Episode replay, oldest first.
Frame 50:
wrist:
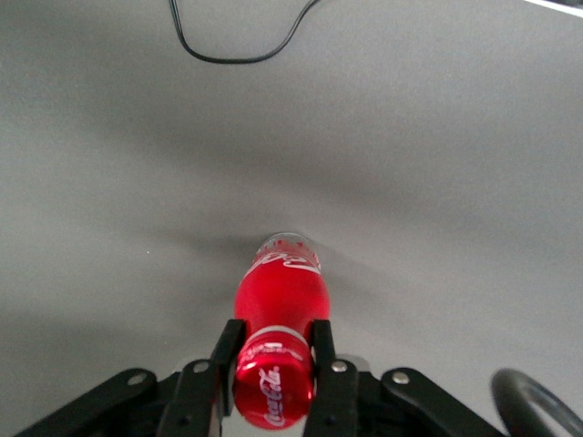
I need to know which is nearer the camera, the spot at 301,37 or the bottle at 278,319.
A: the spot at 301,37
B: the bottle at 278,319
B
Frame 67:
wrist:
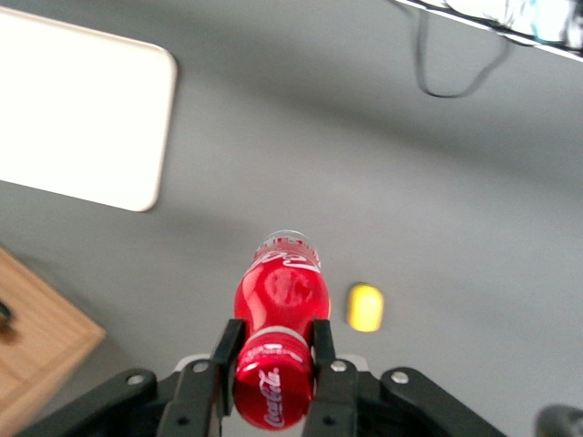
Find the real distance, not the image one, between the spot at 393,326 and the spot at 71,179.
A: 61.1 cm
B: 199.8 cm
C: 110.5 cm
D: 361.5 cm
A
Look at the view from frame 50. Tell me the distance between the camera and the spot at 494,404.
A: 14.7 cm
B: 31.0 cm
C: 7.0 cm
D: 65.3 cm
B
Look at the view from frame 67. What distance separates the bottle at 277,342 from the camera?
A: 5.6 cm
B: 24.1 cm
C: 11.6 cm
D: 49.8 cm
C
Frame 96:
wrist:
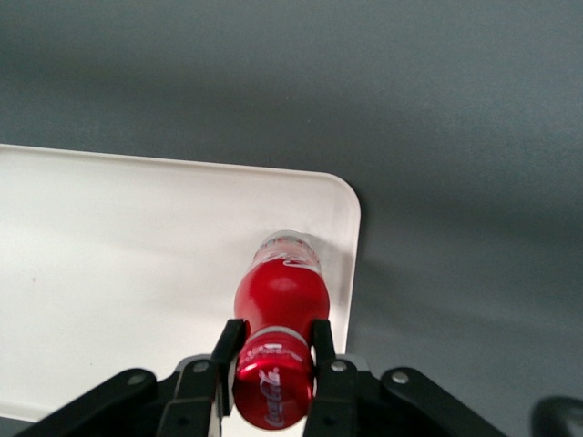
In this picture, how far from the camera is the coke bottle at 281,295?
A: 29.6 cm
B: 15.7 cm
B
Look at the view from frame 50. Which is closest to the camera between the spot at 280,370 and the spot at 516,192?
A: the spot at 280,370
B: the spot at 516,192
A
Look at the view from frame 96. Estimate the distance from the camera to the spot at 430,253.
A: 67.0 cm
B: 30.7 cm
B
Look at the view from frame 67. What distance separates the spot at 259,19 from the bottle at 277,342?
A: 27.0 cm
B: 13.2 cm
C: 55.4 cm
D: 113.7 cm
C
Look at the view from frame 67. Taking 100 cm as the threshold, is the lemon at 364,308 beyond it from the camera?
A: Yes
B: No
B
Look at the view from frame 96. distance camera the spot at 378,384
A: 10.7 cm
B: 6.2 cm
A
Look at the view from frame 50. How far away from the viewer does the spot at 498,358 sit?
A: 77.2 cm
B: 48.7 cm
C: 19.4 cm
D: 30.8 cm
D
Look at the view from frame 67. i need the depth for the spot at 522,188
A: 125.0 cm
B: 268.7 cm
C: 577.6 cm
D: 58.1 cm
D
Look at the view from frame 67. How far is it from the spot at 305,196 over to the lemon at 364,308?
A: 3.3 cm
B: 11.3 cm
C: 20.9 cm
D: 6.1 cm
C
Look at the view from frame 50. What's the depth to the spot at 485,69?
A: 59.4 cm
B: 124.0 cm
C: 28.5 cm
C
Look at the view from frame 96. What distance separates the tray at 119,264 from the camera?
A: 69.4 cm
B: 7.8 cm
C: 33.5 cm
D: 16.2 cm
C
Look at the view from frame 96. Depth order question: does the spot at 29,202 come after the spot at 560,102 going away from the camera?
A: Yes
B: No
A
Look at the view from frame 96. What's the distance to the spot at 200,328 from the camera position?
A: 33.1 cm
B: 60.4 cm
A
